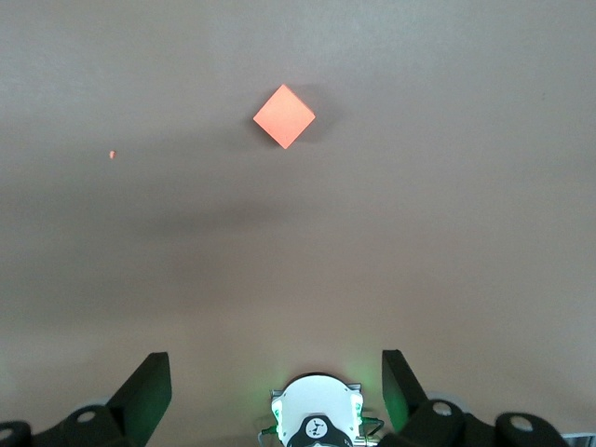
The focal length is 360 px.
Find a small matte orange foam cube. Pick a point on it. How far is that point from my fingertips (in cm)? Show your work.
Where the fingertips would meet: pixel (276, 356), depth ≈ 16.4 cm
Small matte orange foam cube: pixel (284, 115), depth ≈ 47.5 cm
Forward = object depth − fingertip depth = 47.5 − 16.4 = 31.1 cm
Right of the fingertips ≈ -1.0 cm
Down from the fingertips ≈ -20.4 cm
Distance = √(forward² + right² + down²) = √(31.1² + (-1.0)² + (-20.4)²) = 37.2 cm
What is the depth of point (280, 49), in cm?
49.7
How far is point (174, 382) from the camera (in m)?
0.735
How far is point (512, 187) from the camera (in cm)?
57.1
